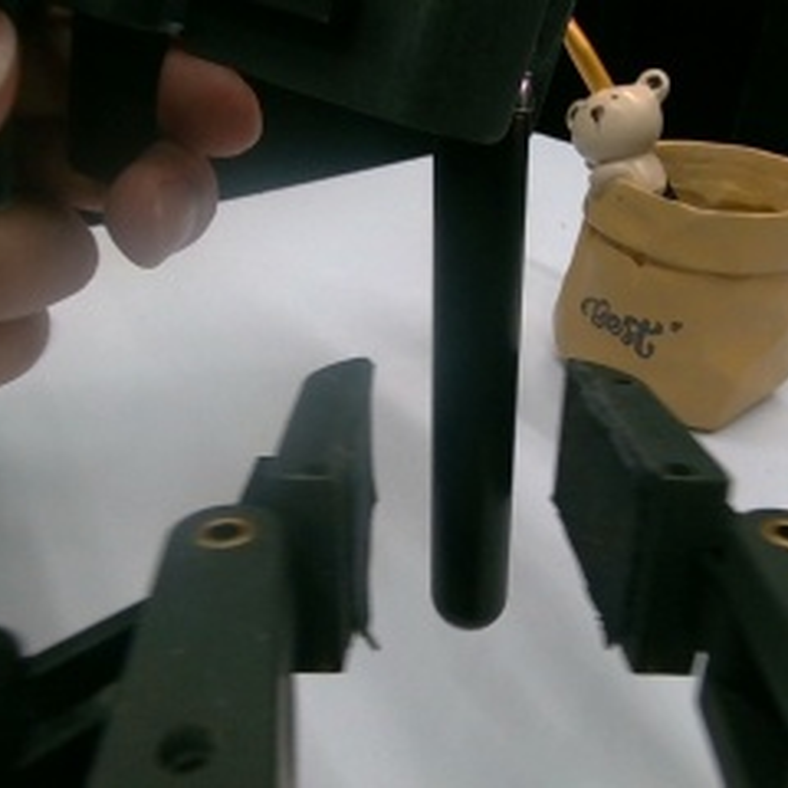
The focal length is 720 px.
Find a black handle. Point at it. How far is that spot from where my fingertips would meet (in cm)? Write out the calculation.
Where the fingertips would meet: pixel (461, 448), depth ≈ 11.2 cm
Black handle: pixel (477, 379), depth ≈ 9.7 cm
Ahead = object depth − fingertip depth = 9.7 − 11.2 = -1.5 cm
Right of the fingertips ≈ 0.1 cm
Down from the fingertips ≈ -1.1 cm
Distance = √(ahead² + right² + down²) = √((-1.5)² + 0.1² + (-1.1)²) = 1.9 cm
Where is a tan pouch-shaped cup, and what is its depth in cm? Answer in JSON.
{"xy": [697, 280], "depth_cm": 21.6}
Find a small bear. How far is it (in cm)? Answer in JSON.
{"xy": [622, 113], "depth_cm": 21.9}
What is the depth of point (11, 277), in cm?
13.2
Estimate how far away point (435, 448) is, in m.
0.104
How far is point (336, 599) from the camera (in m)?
0.075
